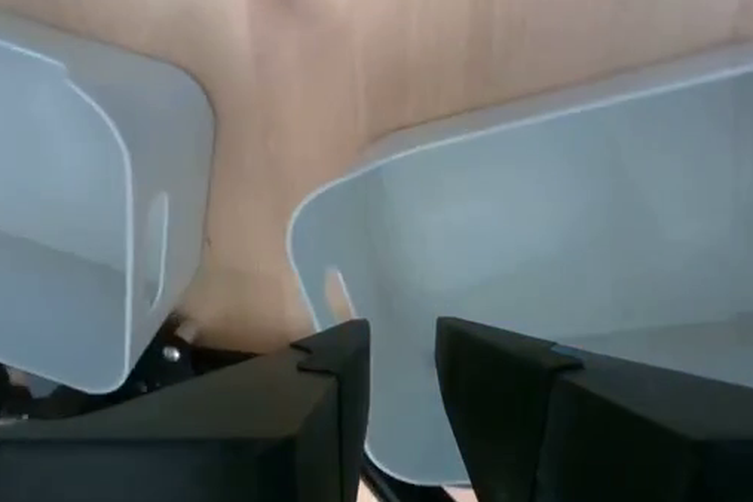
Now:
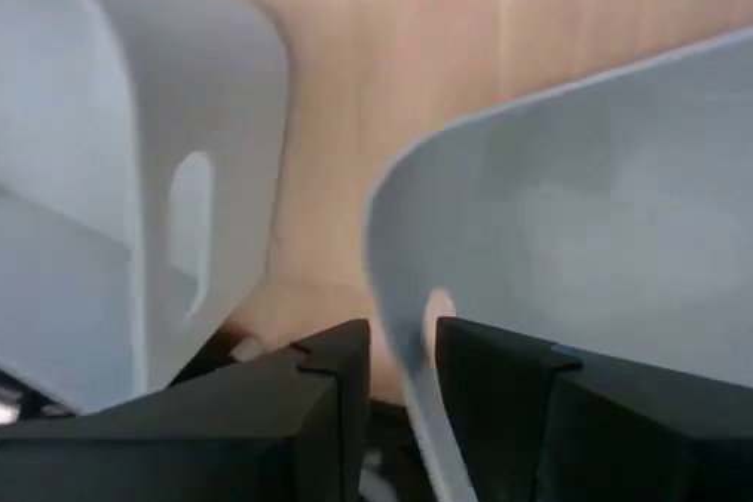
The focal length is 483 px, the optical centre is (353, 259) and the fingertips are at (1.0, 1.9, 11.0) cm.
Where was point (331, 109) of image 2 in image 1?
[246, 148]
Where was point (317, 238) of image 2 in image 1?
[238, 239]
